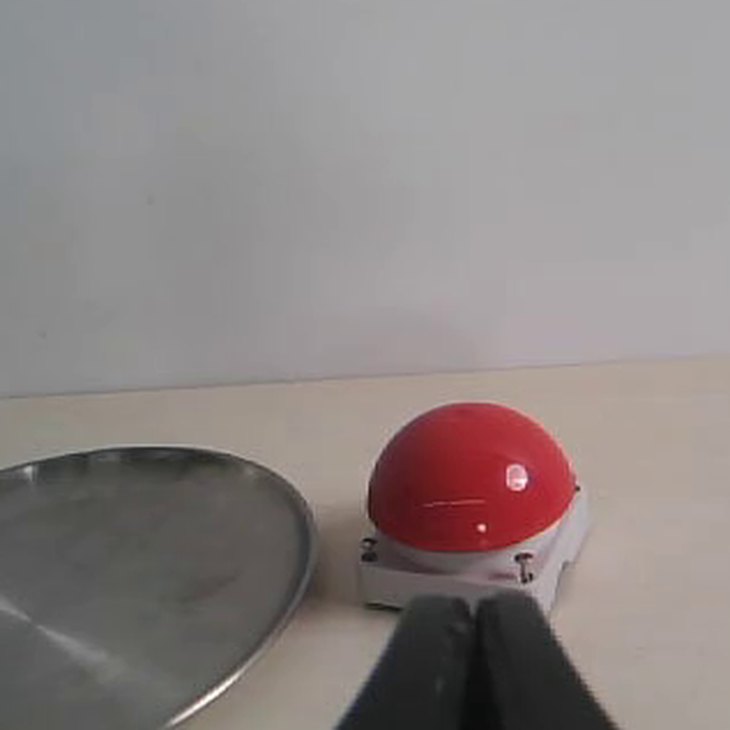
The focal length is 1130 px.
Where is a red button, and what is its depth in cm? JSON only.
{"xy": [473, 475], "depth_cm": 46.5}
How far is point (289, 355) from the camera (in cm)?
72.7
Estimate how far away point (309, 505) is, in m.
0.585
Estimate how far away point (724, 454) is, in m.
0.583
